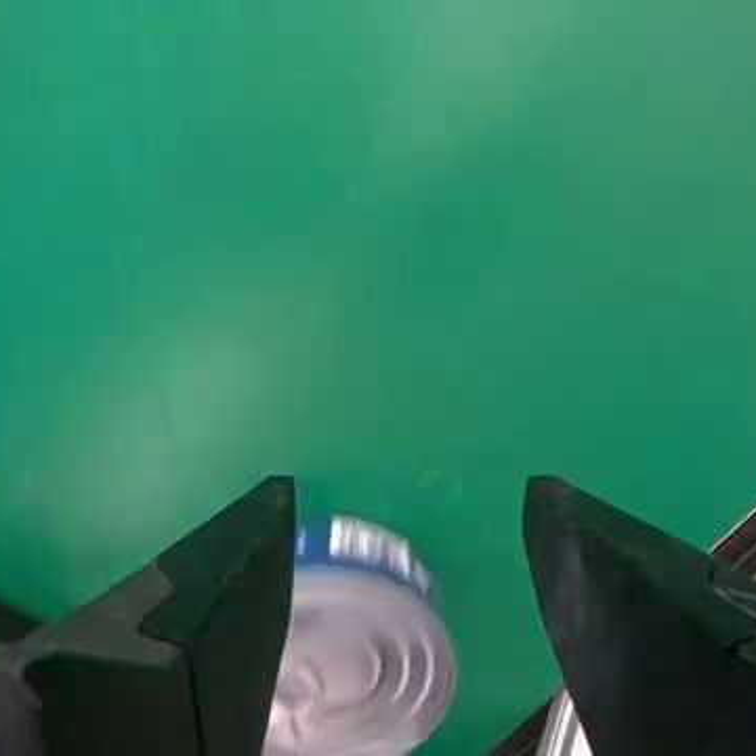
In the wrist camera view, aligning the jaws with the tin at pixel (x=353, y=654) takes a move of 1 centimeter left and 10 centimeters down.
The along-axis distance from the fingertips to the tin at pixel (x=353, y=654) works out to 8 centimeters.
